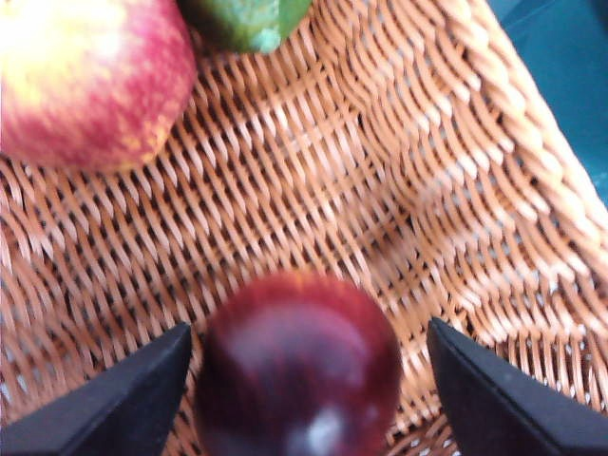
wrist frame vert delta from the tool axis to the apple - up by 6.7 centimeters
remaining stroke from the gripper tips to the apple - 0.9 centimeters
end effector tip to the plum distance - 1.8 centimeters
